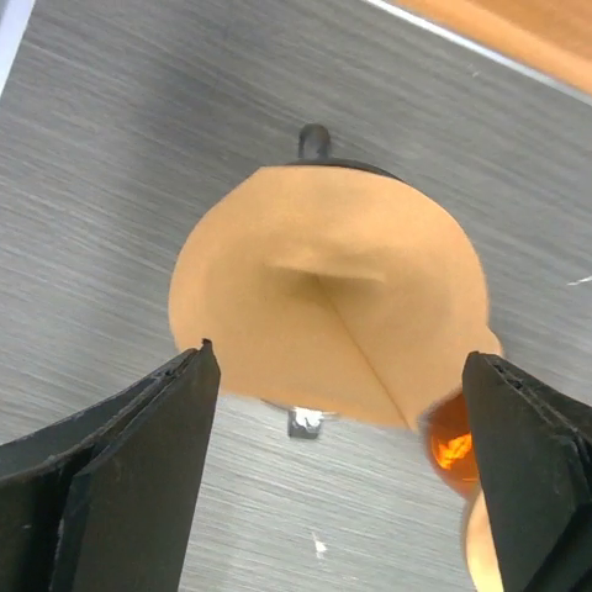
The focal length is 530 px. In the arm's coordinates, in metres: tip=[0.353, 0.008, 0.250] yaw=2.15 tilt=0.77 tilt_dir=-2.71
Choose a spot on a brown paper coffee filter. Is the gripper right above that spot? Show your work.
Brown paper coffee filter: pixel (366, 286)
Where the gripper would land: (320, 322)
Error right in the image ≈ 0.020 m
Error up in the image ≈ 0.014 m
Image right, in the arm's axes = (cos(yaw), sin(yaw)) = (cos(2.15), sin(2.15)) = (-0.547, 0.837)
Image up, in the arm's axes = (-sin(yaw), cos(yaw)) = (-0.837, -0.547)
Move = error right × image right + error up × image up = 0.020 × (-0.547, 0.837) + 0.014 × (-0.837, -0.547) = (-0.023, 0.009) m
New position = tip + move = (0.353, 0.008) + (-0.023, 0.009) = (0.330, 0.017) m
Length of the move = √((-0.023)² + 0.009²) = 0.025 m
Lined up (within 0.02 m)? 0.025 ≥ 0.02, so no
